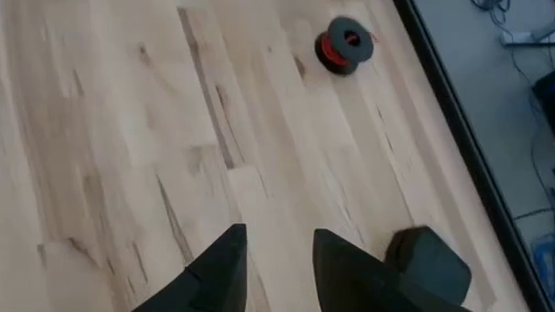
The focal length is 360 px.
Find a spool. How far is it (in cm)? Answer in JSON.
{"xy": [343, 43], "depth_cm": 43.8}
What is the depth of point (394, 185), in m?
0.448
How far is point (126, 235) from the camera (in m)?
0.312
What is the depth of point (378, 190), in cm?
43.5
